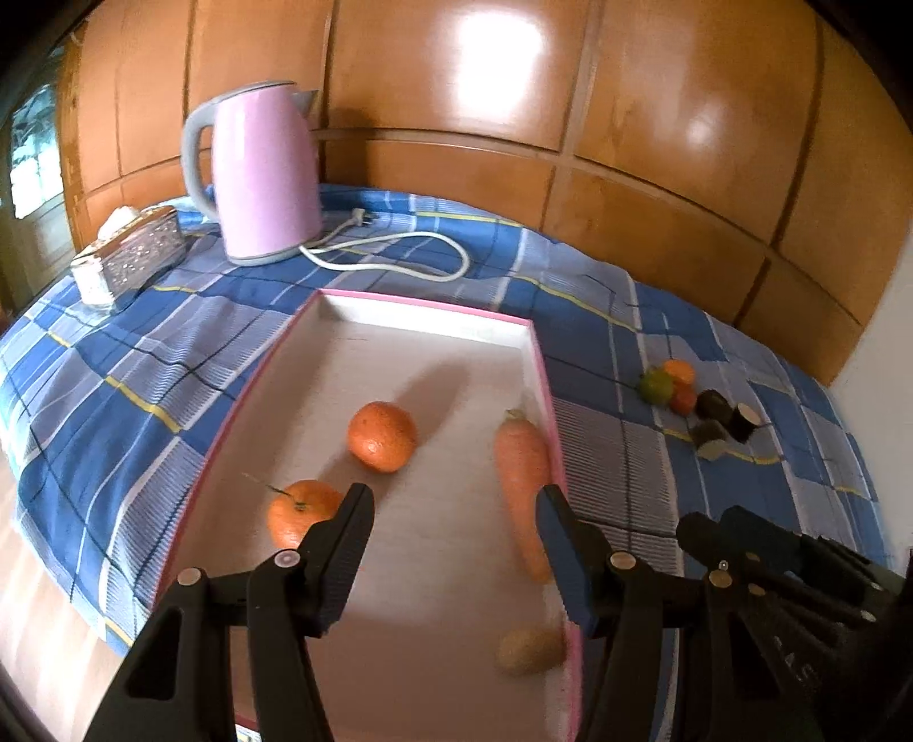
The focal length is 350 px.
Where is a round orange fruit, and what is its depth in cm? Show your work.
Pixel: (382, 436)
Opposite edges: (353, 417), (411, 454)
Apparent size = sqrt((411 - 353)**2 + (454 - 417)**2) = 69 px
Physical size ~ 3.7 cm
Depth = focal length * physical size / apparent size = 350 * 3.7 / 69 = 18.8 cm
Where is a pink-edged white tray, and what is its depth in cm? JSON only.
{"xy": [442, 585], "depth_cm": 15.4}
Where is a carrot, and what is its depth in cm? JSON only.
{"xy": [521, 452], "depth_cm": 18.9}
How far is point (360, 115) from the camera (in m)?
0.395
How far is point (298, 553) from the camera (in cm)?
7.4
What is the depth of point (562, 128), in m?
0.360
